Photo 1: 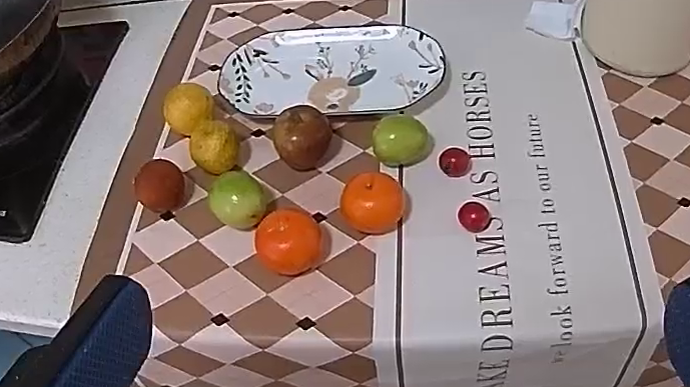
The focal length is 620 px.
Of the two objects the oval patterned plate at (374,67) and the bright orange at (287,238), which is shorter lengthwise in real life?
the bright orange

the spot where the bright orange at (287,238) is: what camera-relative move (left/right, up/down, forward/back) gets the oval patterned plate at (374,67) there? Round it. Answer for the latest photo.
left: 7 cm; down: 17 cm; back: 22 cm

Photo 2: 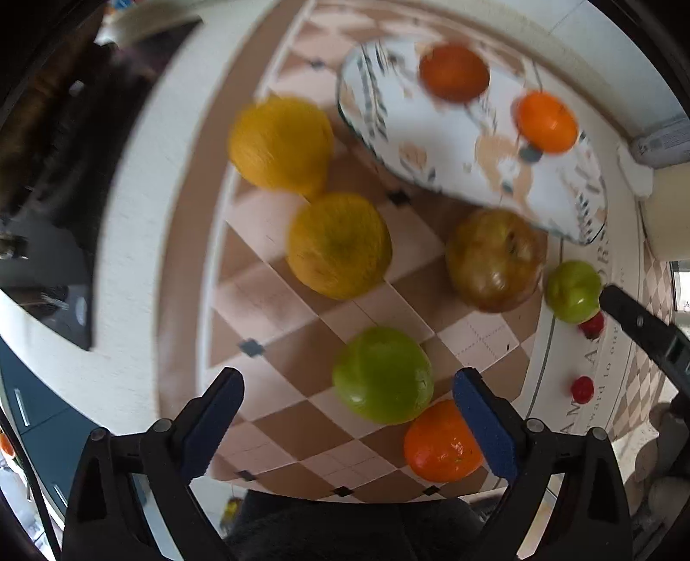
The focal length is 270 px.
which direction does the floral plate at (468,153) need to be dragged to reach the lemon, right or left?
left

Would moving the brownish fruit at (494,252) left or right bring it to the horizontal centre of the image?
left

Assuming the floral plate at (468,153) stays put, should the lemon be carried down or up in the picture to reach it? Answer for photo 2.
up

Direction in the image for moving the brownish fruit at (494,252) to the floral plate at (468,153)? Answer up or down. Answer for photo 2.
up

